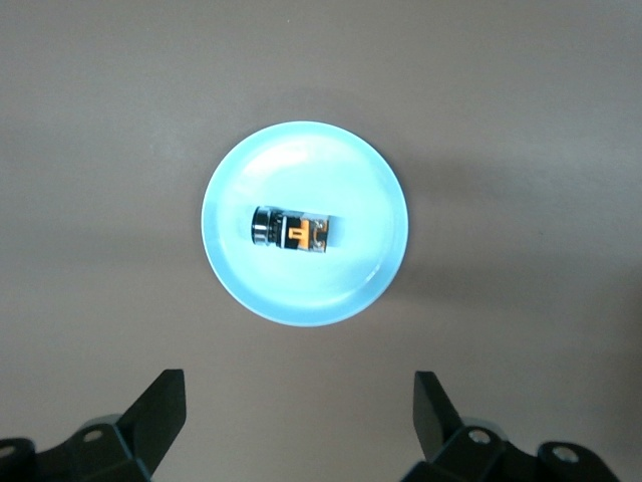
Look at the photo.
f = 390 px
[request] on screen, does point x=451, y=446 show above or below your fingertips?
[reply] Below
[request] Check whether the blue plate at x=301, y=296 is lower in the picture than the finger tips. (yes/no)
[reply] No
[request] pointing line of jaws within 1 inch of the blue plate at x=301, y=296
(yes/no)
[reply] Yes
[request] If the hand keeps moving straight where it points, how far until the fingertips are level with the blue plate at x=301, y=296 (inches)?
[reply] About 8.4 inches
